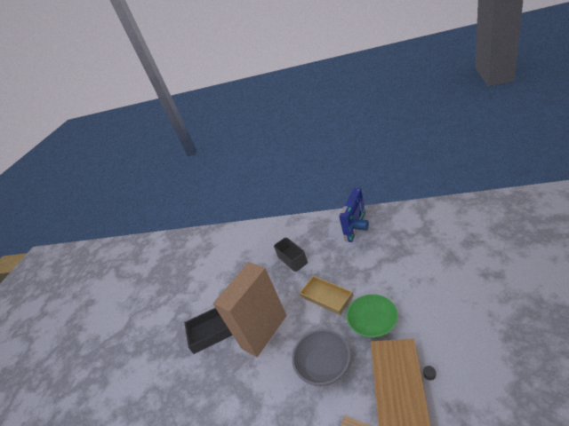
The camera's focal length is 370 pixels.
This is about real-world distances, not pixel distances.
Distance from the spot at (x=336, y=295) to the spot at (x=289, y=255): 19.9 cm
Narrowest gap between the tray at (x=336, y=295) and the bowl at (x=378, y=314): 1.7 cm
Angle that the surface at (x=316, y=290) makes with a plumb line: 90°
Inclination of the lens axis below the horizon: 37°
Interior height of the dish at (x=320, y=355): 3.0 cm
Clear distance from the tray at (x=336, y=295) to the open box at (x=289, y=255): 5.7 cm
